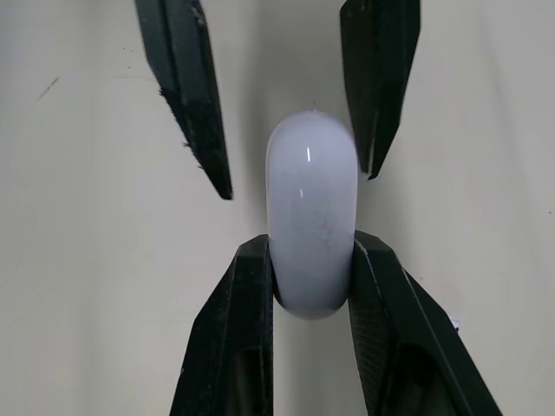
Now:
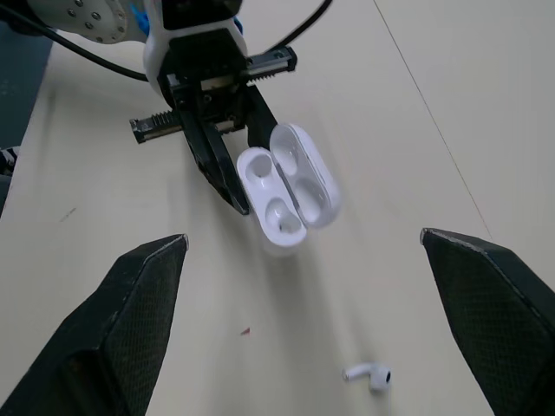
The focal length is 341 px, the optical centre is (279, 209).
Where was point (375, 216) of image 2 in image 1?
[473, 106]
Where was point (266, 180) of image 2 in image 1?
moved
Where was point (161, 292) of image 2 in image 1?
on the gripper
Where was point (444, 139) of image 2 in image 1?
out of view
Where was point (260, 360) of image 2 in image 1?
hidden
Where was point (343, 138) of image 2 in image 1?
out of view
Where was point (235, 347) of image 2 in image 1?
hidden
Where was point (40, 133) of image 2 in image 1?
out of view
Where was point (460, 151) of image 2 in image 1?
out of view
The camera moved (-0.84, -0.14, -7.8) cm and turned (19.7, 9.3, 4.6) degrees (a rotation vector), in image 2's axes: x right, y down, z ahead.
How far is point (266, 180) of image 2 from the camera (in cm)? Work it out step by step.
Match in image 1: it moved, so can't triangulate
Estimated depth ~ 16.8 cm
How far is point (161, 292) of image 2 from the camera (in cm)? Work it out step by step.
Match in image 1: it moves with the camera, so can't triangulate
Estimated depth ~ 8.1 cm
